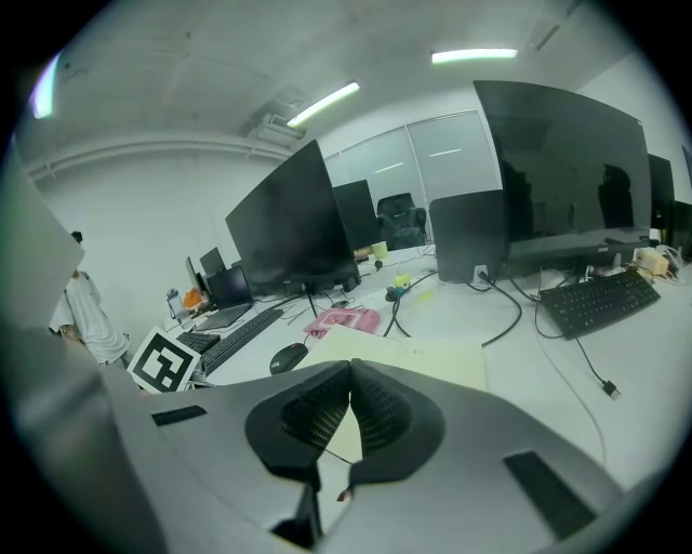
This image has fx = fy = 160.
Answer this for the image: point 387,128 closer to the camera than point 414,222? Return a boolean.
false
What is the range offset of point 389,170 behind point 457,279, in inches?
80.1 in
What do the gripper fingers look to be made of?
They look like black plastic or rubber with a ridged inner surface.
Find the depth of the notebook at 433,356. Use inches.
9.0 in
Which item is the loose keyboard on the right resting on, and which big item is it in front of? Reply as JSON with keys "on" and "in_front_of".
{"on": "white desk", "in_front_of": "large black monitor"}
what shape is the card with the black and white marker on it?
Square
